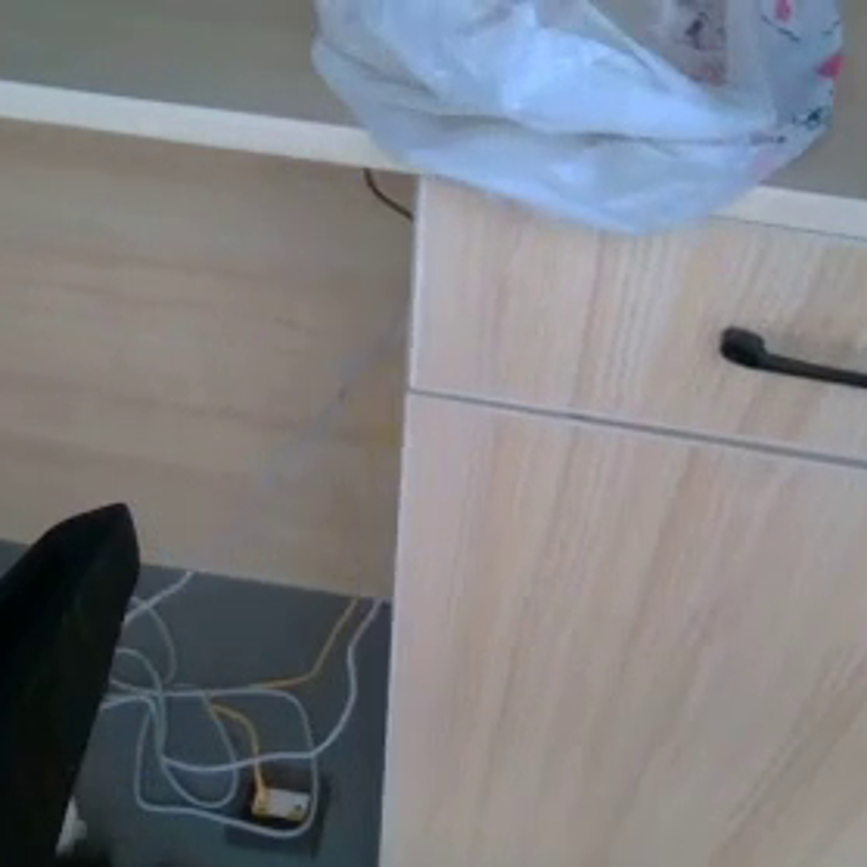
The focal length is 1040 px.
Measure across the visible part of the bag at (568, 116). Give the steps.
Physical size ≈ 20.6 cm
Edges: (358, 116), (828, 116)
Apparent size = 828 − 358 = 470 px
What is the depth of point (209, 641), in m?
1.352
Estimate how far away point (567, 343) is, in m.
0.526
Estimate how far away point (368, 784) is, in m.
1.256
